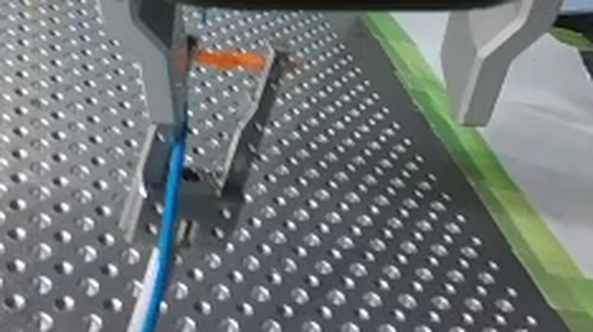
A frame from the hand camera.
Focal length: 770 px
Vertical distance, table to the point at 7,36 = 0.0 cm
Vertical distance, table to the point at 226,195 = 12.3 cm
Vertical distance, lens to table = 24.5 cm
